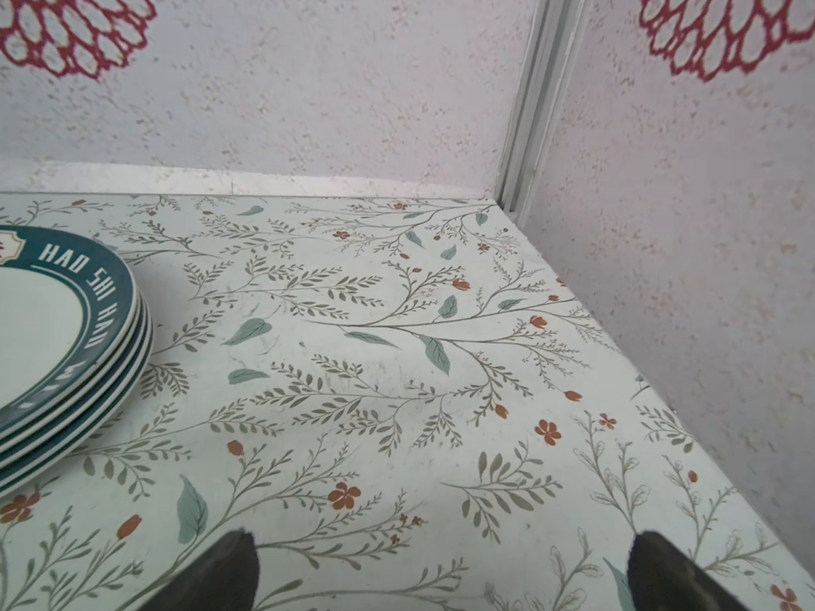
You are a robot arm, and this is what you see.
Operator: Align with the lettered-rim plate @ 59,255: left or right? Tell me briefly.
Robot: Left, as far as I can tell.
Operator: Would the lettered-rim plate @ 59,255 remain out ahead of the end effector after it moves 11 centimeters forward? Return a boolean.
Robot: true
Operator: Tell me whether the lettered-rim plate @ 59,255 is above or below the gripper axis in the wrist view, and how far. (in centimeters) Tell me briefly.
Robot: Just 1.7 centimeters up.
